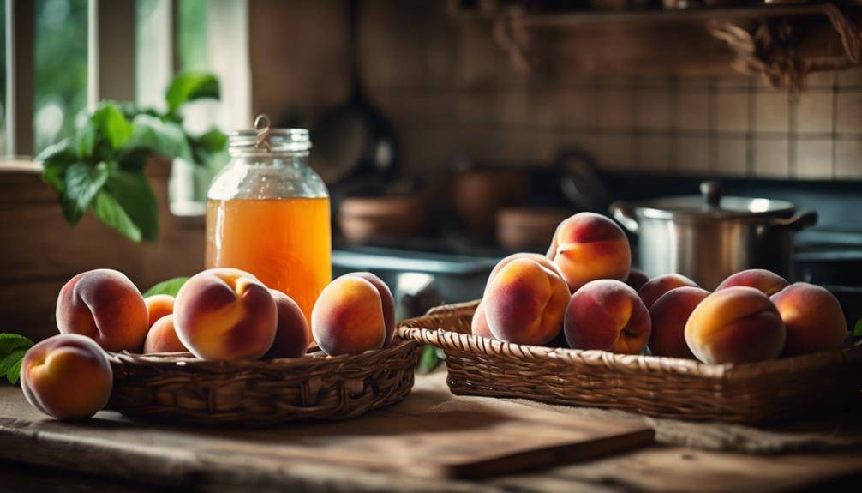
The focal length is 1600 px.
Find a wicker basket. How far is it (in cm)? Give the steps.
Position in the image: (260, 385)
Edges: (113, 393), (410, 380)
Apparent size = sqrt((410 - 113)^2 + (393 - 380)^2) = 297 px
Real size: about 23.0 cm
Depth = focal length * real size / apparent size = 1600 * 23.0 / 297 = 123.9 cm
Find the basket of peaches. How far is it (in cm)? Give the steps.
Position in the image: (221, 351)
Edges: (24, 357), (417, 351)
Apparent size = sqrt((417 - 24)^2 + (357 - 351)^2) = 393 px
Real size: about 30.5 cm
Depth = focal length * real size / apparent size = 1600 * 30.5 / 393 = 124.2 cm
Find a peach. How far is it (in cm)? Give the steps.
Position in the image: (735, 327)
Edges: (685, 329), (783, 325)
Apparent size = sqrt((783 - 685)^2 + (329 - 325)^2) = 98 px
Real size: about 7.4 cm
Depth = focal length * real size / apparent size = 1600 * 7.4 / 98 = 120.8 cm
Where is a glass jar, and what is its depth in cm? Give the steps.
Position in the image: (272, 214)
Edges: (251, 130), (309, 320)
Apparent size = sqrt((309 - 251)^2 + (320 - 130)^2) = 199 px
Real size: about 17.5 cm
Depth = focal length * real size / apparent size = 1600 * 17.5 / 199 = 140.7 cm
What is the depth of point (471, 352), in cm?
131.5
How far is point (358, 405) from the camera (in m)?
1.27
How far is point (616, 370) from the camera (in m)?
1.25
